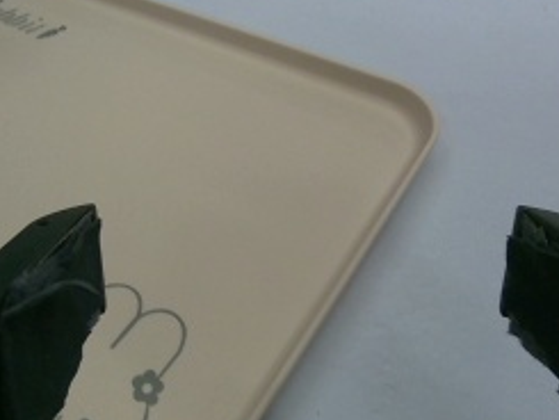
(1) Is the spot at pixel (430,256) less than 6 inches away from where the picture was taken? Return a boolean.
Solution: False
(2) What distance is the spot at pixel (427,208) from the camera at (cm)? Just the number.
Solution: 22.4
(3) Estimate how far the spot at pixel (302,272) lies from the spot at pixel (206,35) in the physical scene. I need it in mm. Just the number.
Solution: 176
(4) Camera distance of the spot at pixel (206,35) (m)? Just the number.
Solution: 0.304
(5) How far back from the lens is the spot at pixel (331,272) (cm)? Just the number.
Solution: 20.3
